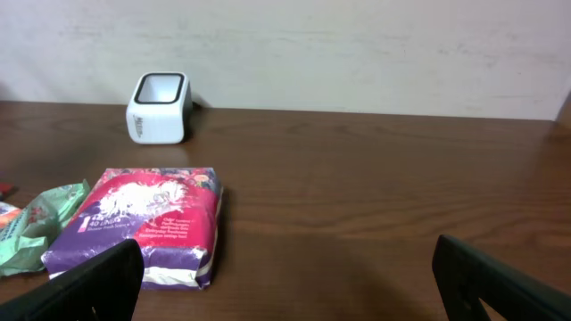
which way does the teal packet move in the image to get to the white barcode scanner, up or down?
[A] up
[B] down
A
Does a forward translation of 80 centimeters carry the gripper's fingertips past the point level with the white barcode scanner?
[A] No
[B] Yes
B
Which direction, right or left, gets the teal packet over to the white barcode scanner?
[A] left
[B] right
B
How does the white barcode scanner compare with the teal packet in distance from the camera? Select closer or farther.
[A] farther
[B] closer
A
